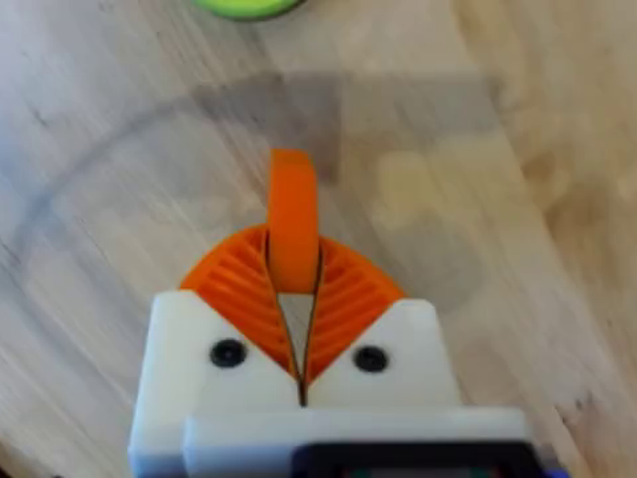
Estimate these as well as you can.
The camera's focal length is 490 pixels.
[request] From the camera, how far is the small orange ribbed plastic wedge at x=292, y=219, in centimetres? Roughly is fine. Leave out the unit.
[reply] 18
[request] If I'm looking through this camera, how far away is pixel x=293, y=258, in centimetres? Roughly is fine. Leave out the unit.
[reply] 18
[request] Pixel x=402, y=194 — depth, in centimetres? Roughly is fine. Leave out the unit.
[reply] 29
